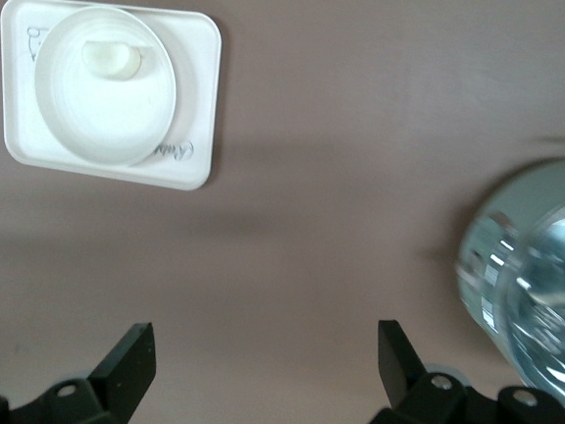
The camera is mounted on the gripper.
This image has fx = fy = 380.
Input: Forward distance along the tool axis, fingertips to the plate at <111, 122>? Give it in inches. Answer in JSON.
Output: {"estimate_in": 14.1}
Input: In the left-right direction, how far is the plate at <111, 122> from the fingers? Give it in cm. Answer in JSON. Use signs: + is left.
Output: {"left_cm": 22.7}
